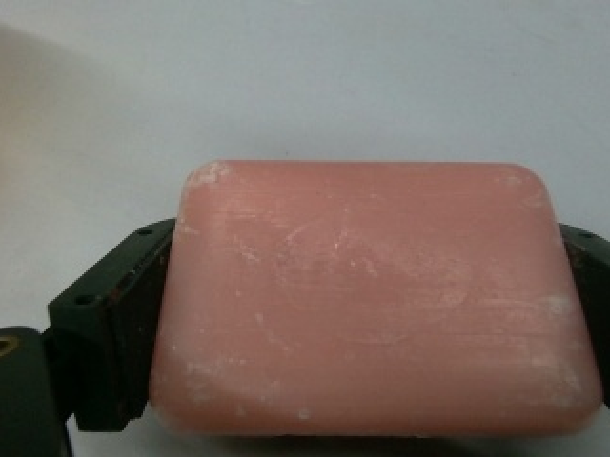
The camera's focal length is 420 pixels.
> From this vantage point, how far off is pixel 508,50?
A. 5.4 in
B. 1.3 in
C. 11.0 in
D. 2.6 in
A. 5.4 in
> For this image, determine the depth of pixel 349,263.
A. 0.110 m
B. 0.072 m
B. 0.072 m
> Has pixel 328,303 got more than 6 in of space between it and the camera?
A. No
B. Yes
A. No
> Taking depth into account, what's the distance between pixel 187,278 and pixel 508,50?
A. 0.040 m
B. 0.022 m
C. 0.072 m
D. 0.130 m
D. 0.130 m
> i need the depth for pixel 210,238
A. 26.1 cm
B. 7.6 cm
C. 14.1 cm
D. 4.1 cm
B. 7.6 cm
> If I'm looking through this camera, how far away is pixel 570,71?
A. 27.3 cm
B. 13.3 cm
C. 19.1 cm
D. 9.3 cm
B. 13.3 cm
